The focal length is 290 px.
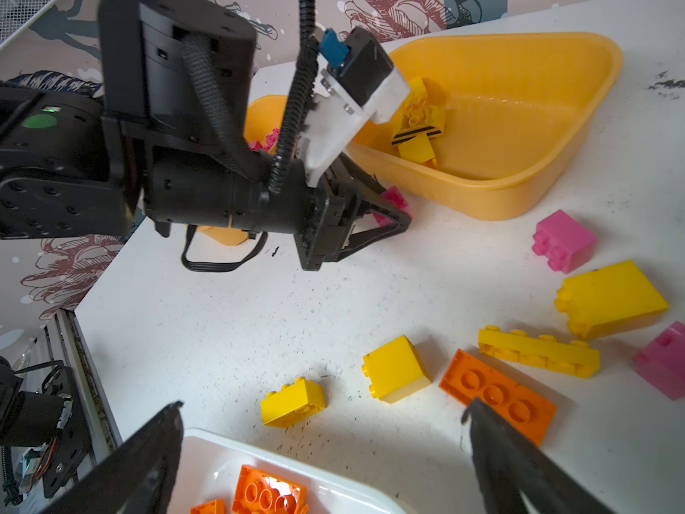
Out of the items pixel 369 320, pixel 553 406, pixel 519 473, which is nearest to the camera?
pixel 519 473

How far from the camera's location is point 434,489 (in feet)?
0.673

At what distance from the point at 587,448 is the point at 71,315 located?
87.1 cm

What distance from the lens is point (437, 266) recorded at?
28.0 cm

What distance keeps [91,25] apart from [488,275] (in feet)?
2.697

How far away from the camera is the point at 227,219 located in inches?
7.72

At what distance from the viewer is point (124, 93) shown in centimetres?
13.7

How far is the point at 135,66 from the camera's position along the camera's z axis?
13.1 cm

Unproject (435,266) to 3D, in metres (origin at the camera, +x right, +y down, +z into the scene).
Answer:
(0.088, 0.008, 0.281)

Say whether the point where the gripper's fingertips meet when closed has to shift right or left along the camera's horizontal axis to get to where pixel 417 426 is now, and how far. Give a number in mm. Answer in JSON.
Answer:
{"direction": "right", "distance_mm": 63}

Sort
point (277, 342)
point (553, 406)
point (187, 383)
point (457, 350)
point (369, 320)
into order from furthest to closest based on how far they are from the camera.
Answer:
point (187, 383)
point (277, 342)
point (369, 320)
point (457, 350)
point (553, 406)

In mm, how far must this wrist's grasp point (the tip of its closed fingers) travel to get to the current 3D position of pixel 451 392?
153

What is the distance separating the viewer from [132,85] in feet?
0.446

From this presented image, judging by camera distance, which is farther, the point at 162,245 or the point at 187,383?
the point at 162,245

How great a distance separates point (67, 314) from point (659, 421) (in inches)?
35.93

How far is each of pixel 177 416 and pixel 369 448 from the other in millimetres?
188

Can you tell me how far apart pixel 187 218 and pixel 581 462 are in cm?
28.3

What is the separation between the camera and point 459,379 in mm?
219

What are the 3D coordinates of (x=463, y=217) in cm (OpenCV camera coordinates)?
(11.9, -3.7, 29.2)

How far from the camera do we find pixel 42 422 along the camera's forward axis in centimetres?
38.2

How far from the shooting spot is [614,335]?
20.3cm

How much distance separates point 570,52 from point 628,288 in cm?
19.6

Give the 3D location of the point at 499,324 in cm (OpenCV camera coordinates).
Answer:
(12.3, 4.9, 23.5)

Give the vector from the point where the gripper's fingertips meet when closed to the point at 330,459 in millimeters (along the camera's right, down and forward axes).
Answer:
(-4, 108, 147)

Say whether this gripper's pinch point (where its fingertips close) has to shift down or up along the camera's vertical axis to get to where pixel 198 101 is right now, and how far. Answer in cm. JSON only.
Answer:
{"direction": "up", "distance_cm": 12.3}

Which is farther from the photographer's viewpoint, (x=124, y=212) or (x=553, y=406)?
(x=553, y=406)
